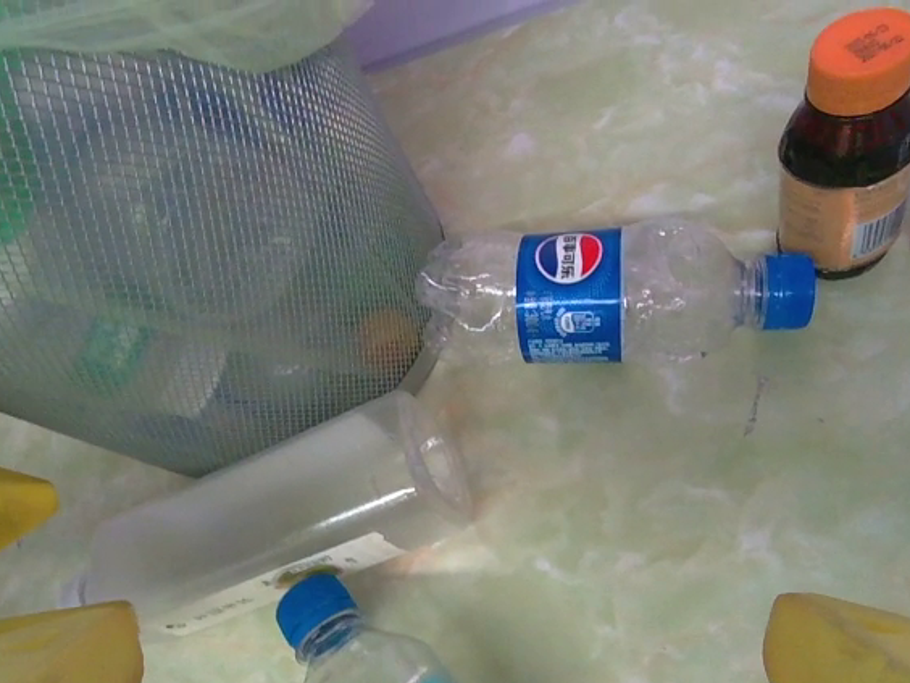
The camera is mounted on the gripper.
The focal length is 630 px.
From which side should air be blown at the brown vial to move it toward the photo's middle, right or left?
Right

With y measured upward from the image's bottom edge, is the y of the Pepsi bottle at (612, 291) greater than the y of the brown vial?
No

Held up as a printed transparency and seen from its printed side, which side of the Pepsi bottle at (612, 291) would the brown vial be on, right or left?
Right

Which side edge of the image is the Pepsi bottle at (612, 291) close to, left or right?
Right

